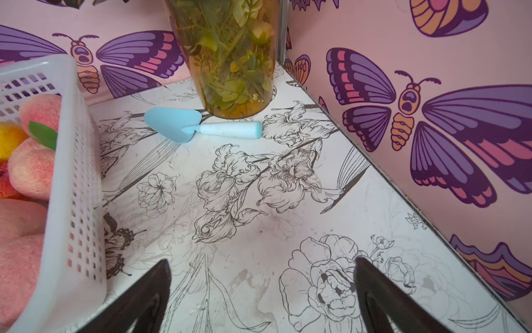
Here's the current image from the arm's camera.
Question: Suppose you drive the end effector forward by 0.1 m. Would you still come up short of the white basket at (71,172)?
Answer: No

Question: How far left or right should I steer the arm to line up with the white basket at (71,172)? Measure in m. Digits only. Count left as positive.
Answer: 0.168

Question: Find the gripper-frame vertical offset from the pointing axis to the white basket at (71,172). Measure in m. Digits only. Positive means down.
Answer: -0.008

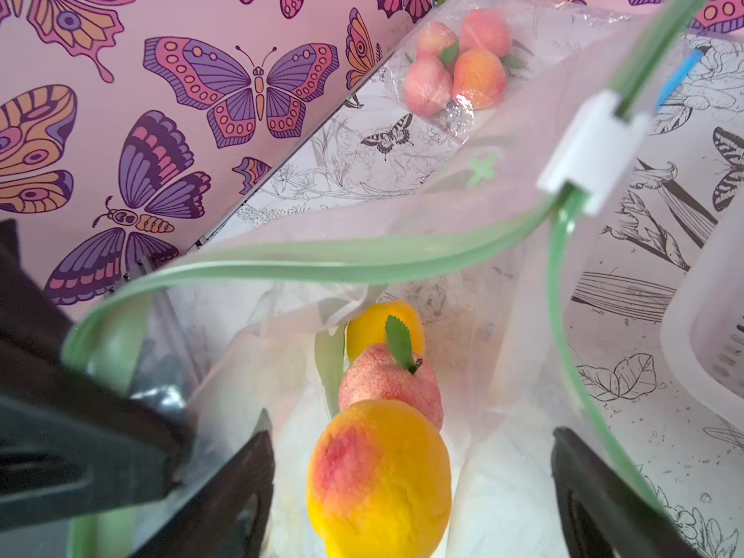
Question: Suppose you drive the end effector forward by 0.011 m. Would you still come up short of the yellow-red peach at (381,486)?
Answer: Yes

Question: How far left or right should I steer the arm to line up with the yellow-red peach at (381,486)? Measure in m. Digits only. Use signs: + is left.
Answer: 0.013

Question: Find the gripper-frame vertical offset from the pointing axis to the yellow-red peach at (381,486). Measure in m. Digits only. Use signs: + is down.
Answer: 0.054

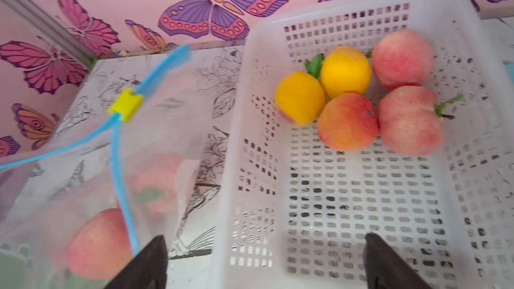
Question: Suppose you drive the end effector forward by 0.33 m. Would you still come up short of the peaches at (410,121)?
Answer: No

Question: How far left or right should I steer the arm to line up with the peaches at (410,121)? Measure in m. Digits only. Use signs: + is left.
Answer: -0.156

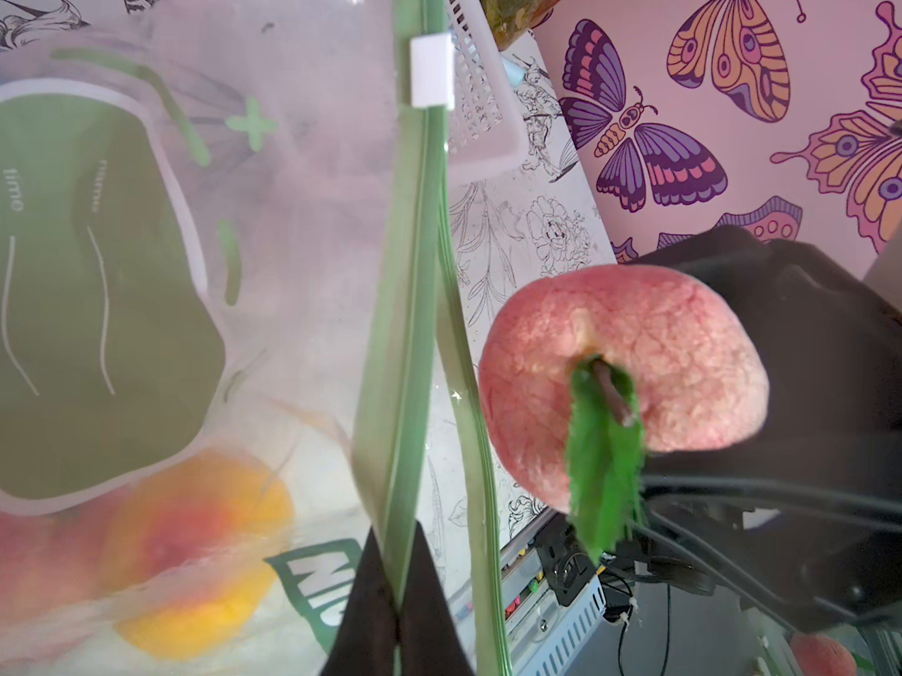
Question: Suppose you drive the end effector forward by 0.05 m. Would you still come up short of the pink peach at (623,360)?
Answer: No

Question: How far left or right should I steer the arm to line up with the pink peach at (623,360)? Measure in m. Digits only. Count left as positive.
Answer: -0.055

